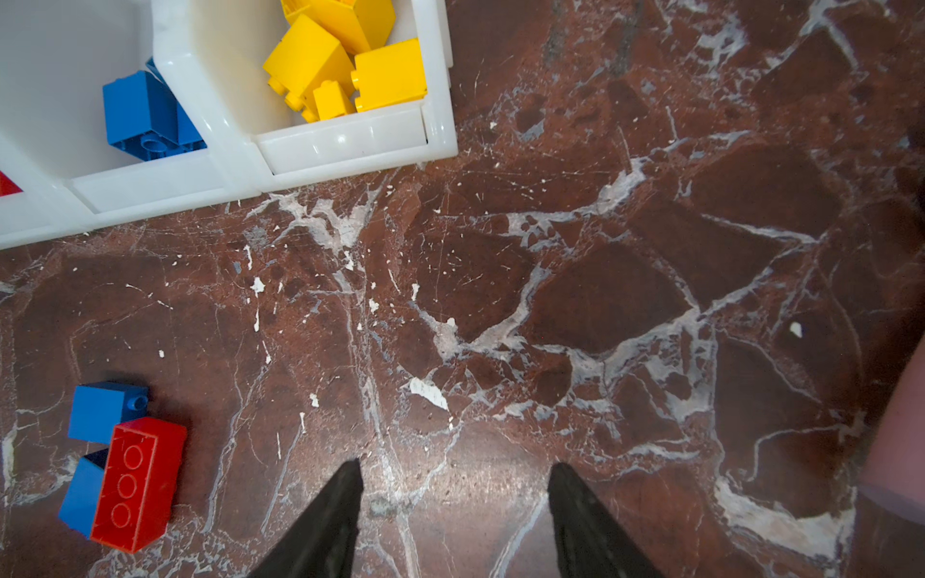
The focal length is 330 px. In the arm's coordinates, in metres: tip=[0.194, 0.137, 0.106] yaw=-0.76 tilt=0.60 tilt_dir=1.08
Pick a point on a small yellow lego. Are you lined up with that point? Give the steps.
Small yellow lego: at (310, 59)
Spot straight below the gripper: (478, 400)
Gap right in the image ≈ -0.091 m
Gap up in the image ≈ 0.186 m
Image right, in the arm's axes = (cos(yaw), sin(yaw)) = (cos(-0.76), sin(-0.76)) = (0.725, -0.689)
Image up, in the arm's axes = (-sin(yaw), cos(yaw)) = (0.689, 0.725)
Move = gap right × image right + gap up × image up = -0.091 × (0.725, -0.689) + 0.186 × (0.689, 0.725) = (0.062, 0.198) m
New position = tip + move = (0.194, 0.137) + (0.062, 0.198) = (0.256, 0.335) m
Distance to move = √(0.062² + 0.198²) = 0.207 m
Lined up (within 0.02 m)? 0.207 ≥ 0.02, so no
